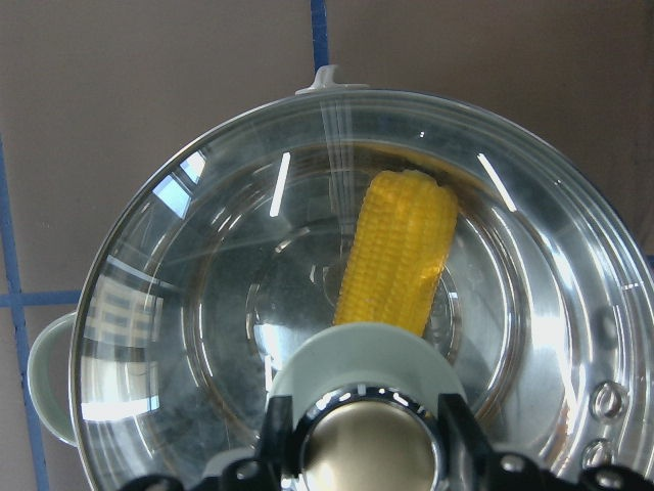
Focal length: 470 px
In camera coordinates, the spot at [293, 181] has a depth of 24.0 centimeters.
In camera coordinates, the spot at [531, 99] has a depth of 31.3 centimeters.
In camera coordinates, the spot at [11, 386] has a depth of 36.1 centimeters.
In camera coordinates, the spot at [396, 262] has a depth of 23.8 centimeters.
In camera coordinates, the spot at [63, 194] has a depth of 34.1 centimeters.
In camera coordinates, the spot at [125, 323] has a depth of 21.6 centimeters.
